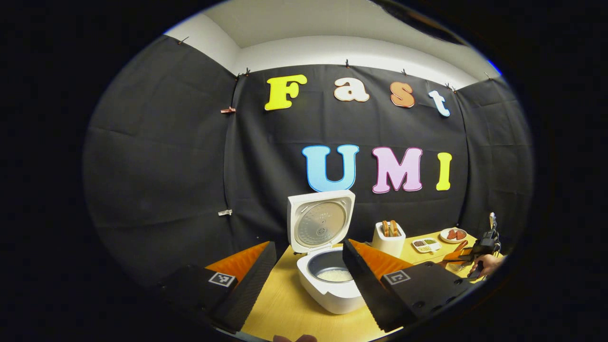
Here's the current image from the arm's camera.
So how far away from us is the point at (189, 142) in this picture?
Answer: approx. 59.3 cm
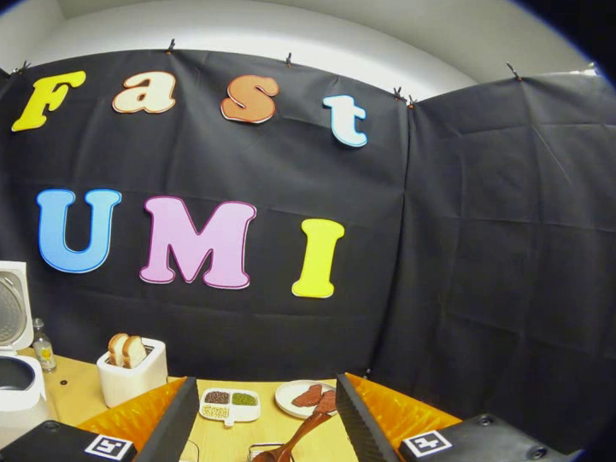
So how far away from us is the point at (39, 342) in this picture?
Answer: approx. 41.2 cm
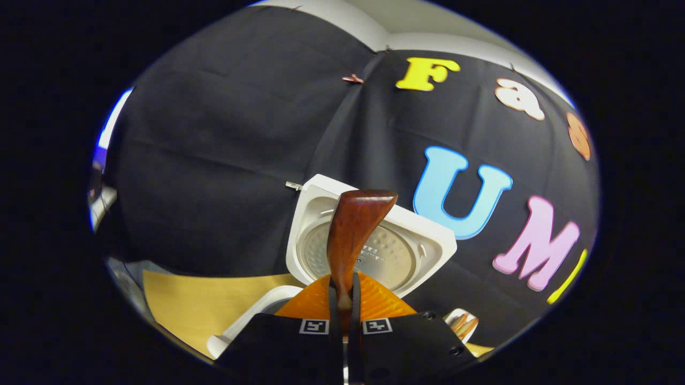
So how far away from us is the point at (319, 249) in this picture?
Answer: approx. 25.0 cm
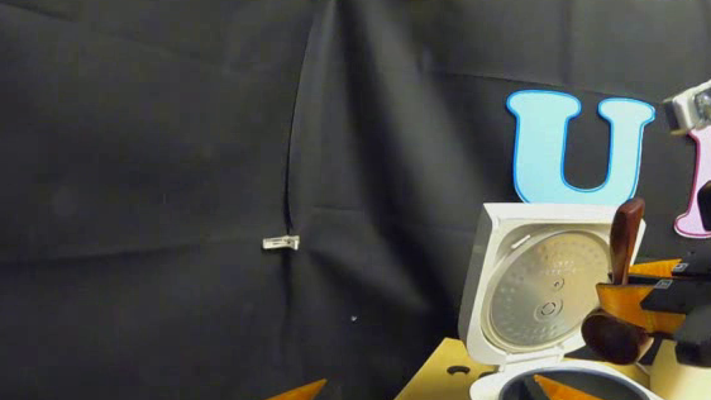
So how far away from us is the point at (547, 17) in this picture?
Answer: approx. 74.2 cm
